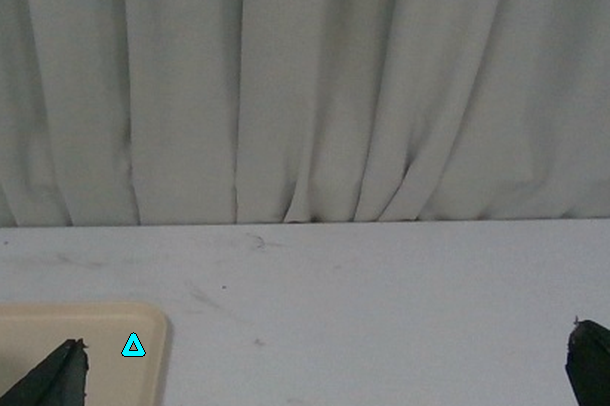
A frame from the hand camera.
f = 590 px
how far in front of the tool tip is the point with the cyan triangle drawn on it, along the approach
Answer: 28.5 cm or so.
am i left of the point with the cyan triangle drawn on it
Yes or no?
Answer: no
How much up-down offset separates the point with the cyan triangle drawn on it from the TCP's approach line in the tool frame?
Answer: Shift 26.6 cm down to line up.
